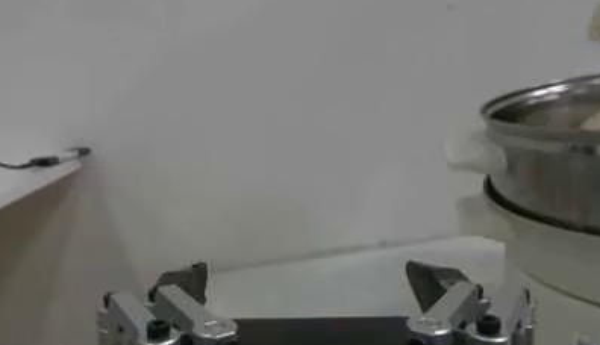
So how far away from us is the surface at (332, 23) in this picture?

Roughly 67.6 cm from the viewpoint.

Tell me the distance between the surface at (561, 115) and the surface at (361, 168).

27.5 cm or so.

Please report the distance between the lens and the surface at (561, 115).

Approximately 52.6 cm.

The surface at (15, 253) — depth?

The depth is 76.9 cm.

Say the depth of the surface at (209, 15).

I'd estimate 67.9 cm.

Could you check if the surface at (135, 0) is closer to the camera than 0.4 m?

No.

